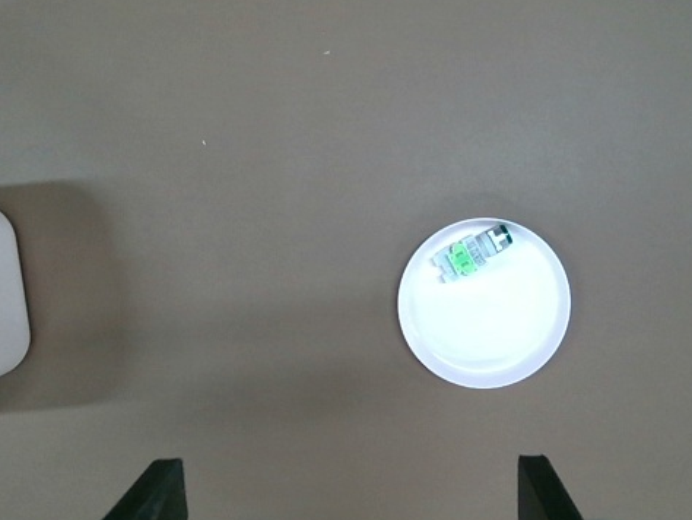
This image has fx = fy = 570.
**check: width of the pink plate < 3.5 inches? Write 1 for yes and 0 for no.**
0

